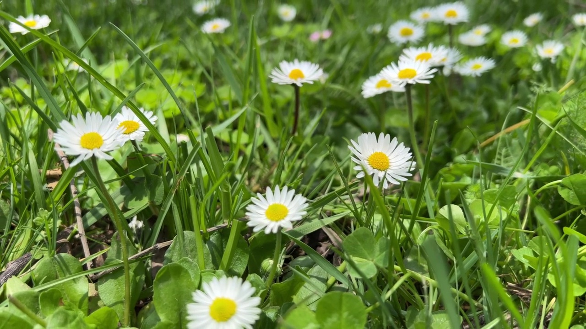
Are the camera and point <313, 92> separated by more than 50 cm? Yes or no? no
The dead stick on ground at <75, 204> — depth? Give it in centimetres. A rough figure will do. 24 cm
Any idea how far the dead stick on ground at <75, 204> is from the white flower in foreground at <88, 137>? Give it in centimetres. A rough figure will do. 6 cm
Figure out whether the white flower in foreground at <88, 137> or the blurred daisy in background at <29, 23> is nearer the camera. the white flower in foreground
